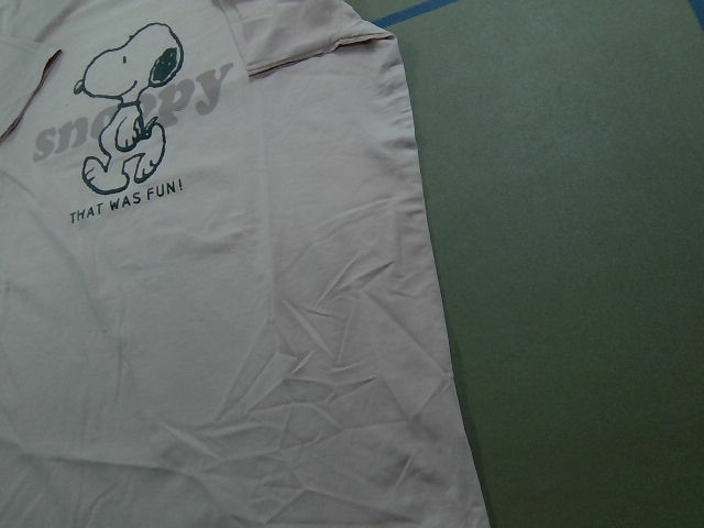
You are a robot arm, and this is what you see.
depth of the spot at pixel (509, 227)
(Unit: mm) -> roughly 314 mm
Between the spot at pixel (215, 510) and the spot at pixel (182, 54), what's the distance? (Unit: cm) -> roughly 37.1 cm
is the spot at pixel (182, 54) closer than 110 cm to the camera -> yes
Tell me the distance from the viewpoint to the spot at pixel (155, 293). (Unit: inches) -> roughly 15.0 in
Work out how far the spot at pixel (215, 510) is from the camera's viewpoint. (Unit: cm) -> roughly 31.7 cm
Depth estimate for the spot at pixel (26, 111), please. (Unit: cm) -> roughly 49.6 cm
